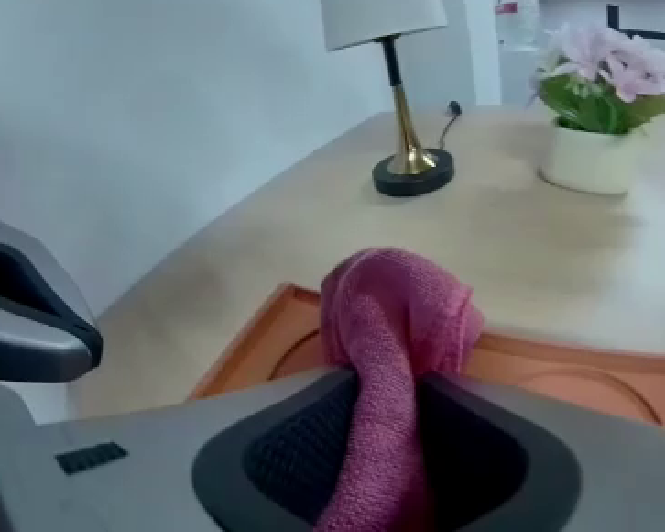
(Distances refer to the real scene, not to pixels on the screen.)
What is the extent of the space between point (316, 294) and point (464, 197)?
25.6cm

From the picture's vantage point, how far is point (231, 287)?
35.3 centimetres

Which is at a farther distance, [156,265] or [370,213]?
[156,265]

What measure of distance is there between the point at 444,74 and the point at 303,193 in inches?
32.85

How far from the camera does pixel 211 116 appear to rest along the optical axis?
0.490 m

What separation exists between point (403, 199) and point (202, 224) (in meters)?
0.395

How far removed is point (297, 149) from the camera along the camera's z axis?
650 mm

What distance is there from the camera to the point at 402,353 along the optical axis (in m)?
0.098

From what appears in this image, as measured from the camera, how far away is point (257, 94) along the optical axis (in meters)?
0.537

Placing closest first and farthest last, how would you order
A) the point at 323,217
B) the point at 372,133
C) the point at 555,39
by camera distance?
1. the point at 555,39
2. the point at 323,217
3. the point at 372,133

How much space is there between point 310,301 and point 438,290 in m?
0.097

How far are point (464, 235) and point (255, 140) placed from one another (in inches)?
19.40

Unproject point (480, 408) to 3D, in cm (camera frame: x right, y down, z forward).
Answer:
(4.1, 4.3, 6.8)

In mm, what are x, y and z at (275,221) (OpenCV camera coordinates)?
(-93, -71, 448)

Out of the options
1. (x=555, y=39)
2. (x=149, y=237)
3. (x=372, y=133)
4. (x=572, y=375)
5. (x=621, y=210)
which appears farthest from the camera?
(x=372, y=133)

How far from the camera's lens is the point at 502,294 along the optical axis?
0.205 m

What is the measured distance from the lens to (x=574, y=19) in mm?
2095

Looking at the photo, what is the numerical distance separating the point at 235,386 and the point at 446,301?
123 mm

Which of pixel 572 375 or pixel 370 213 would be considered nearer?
pixel 572 375

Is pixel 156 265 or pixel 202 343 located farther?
pixel 156 265

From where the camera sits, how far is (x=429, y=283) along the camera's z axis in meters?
0.098

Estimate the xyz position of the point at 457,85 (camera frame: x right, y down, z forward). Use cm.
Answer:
(45.3, -69.4, 84.2)

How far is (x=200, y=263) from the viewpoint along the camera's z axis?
429mm
